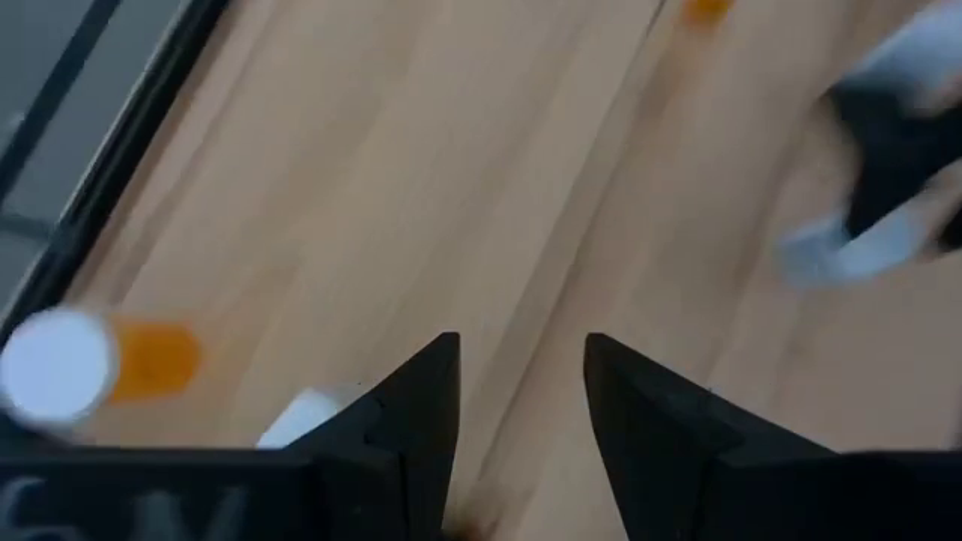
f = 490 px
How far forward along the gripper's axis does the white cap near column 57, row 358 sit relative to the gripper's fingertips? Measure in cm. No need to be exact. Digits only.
7
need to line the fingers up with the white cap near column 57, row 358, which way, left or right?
left
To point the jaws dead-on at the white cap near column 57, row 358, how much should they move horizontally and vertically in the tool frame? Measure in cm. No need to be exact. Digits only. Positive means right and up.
[-18, -4]
